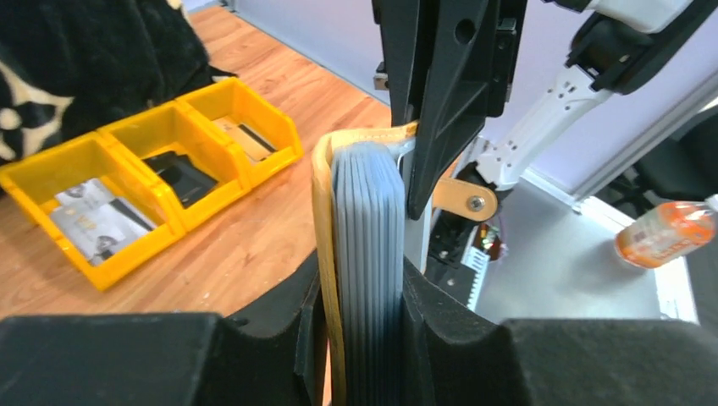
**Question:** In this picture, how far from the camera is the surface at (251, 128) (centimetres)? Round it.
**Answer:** I'd estimate 67 cm.

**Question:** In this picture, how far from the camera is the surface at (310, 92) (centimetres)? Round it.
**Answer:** I'd estimate 80 cm.

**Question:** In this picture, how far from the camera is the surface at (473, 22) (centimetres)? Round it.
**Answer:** I'd estimate 14 cm.

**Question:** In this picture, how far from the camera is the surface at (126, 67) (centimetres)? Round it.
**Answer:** I'd estimate 48 cm.

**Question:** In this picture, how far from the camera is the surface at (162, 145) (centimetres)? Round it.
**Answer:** I'd estimate 59 cm.

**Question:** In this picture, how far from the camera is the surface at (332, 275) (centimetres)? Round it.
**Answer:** I'd estimate 9 cm.

